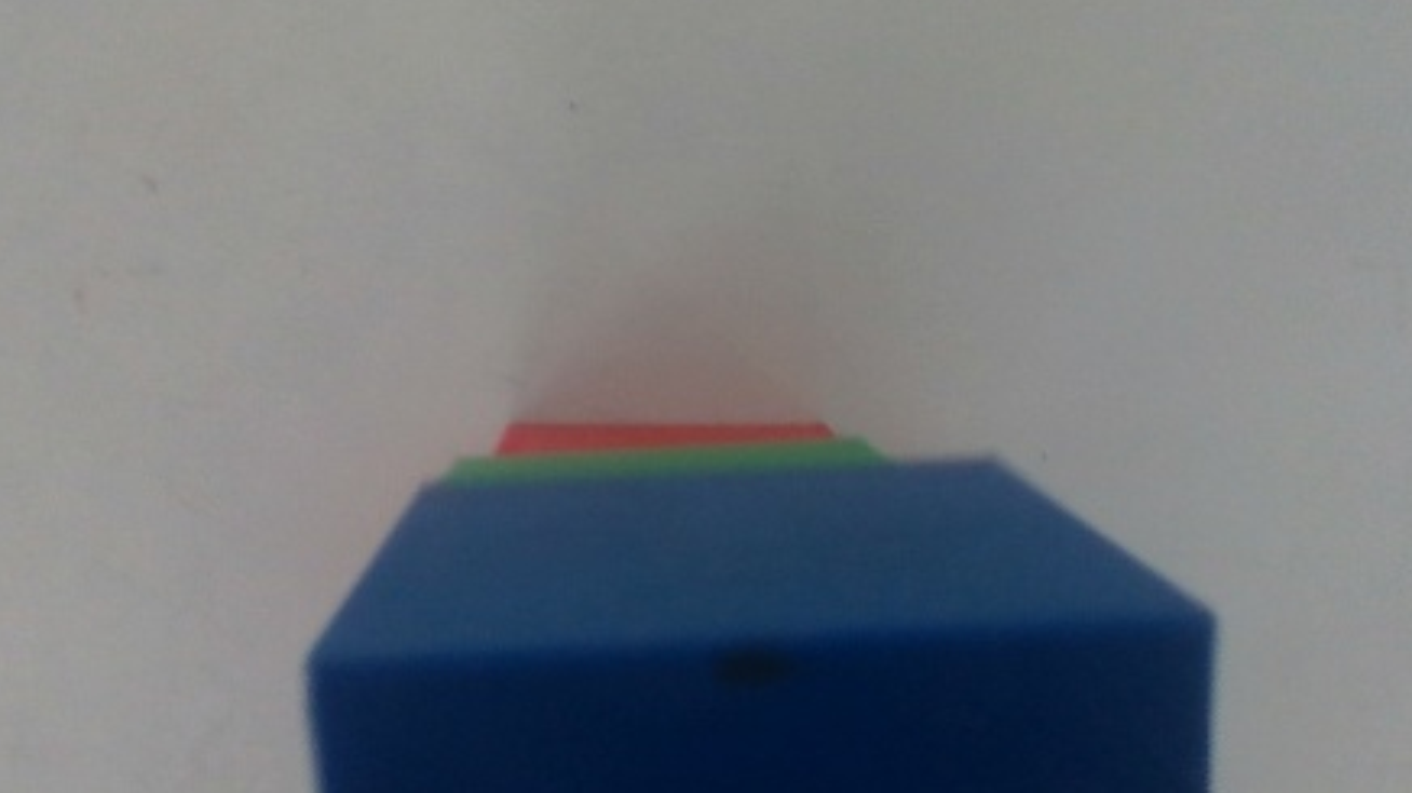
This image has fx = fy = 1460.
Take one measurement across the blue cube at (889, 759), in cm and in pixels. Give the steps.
Physical span ≈ 5.8 cm
Endpoints: (315, 759), (1209, 759)
Span in pixels = 1209 − 315 = 894 px
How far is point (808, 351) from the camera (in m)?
0.22
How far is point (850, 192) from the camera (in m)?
0.22
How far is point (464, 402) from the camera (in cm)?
22.0
